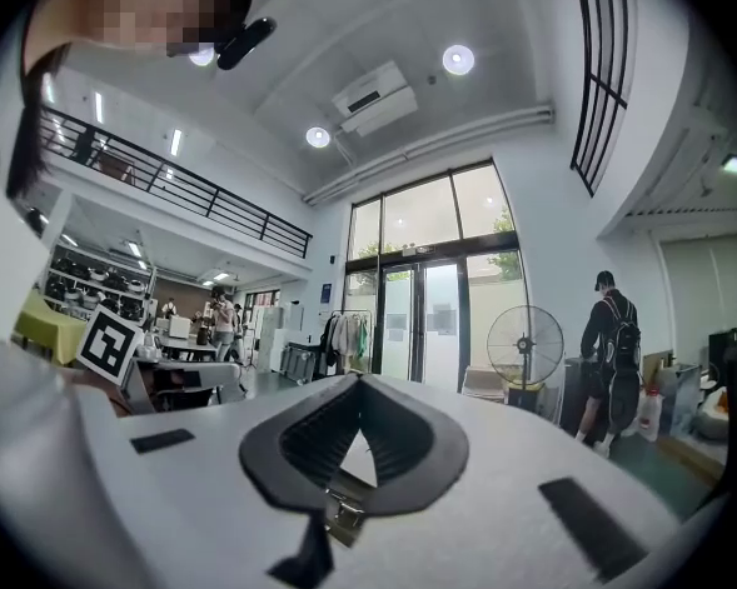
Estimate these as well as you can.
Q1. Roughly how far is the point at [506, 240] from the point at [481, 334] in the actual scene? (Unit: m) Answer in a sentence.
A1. I get 1.56 m.

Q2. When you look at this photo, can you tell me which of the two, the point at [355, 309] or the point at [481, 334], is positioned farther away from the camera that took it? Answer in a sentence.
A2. The point at [355, 309] is more distant.

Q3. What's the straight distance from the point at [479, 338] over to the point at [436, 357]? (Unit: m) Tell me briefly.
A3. Approximately 0.76 m.

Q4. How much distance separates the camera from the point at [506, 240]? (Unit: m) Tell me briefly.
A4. Somewhere near 2.64 m.

